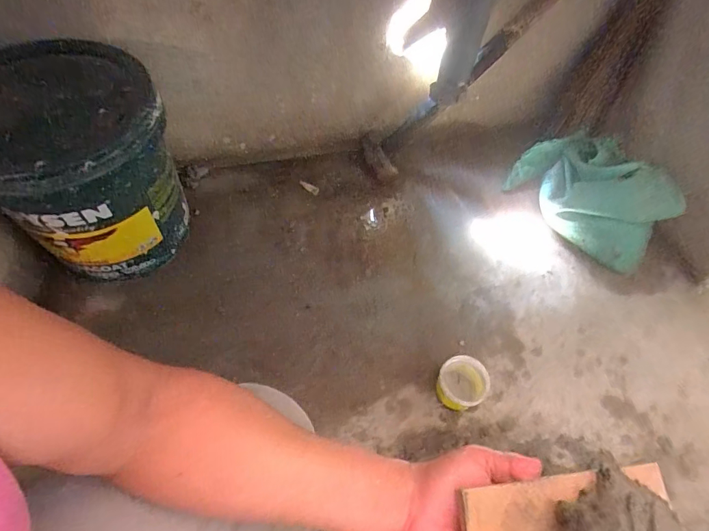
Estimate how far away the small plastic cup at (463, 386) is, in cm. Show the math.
Edges: (463, 355), (463, 411)
True span ~ 9.4 cm
Span in pixels = 411 - 355 = 56 px
Focal length ~ 420 px
Depth = focal length * true span / span in pixels = 420 * 9.4 / 56 = 70.5 cm
